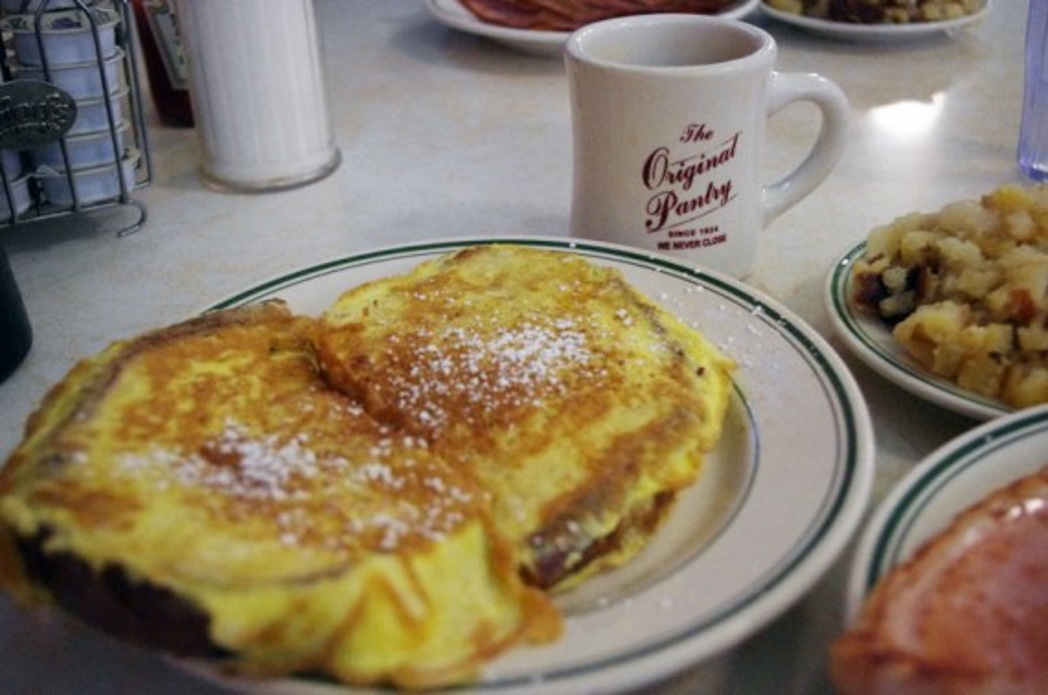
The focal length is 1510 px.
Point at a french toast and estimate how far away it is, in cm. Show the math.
Pixel: (537, 392)
Endpoints: (346, 293), (695, 477)
Size in the image = √((695 - 346)² + (477 - 293)²) = 395 px
True size ≈ 12.1 cm
Distance = focal length · true size / size in the image = 1510 · 12.1 / 395 = 46.3 cm
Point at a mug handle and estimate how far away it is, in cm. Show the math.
Pixel: (822, 144)
Endpoints: (765, 225), (819, 76)
Size in the image = √((819 - 765)² + (225 - 76)²) = 158 px
True size ≈ 6.1 cm
Distance = focal length · true size / size in the image = 1510 · 6.1 / 158 = 58.3 cm
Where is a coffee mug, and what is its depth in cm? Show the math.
Pixel: (686, 136)
Endpoints: (565, 59), (800, 199)
Size in the image = √((800 - 565)² + (199 - 59)²) = 274 px
True size ≈ 10.1 cm
Distance = focal length · true size / size in the image = 1510 · 10.1 / 274 = 55.7 cm
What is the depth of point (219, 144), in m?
0.68
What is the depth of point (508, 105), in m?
0.80
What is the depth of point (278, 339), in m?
0.49
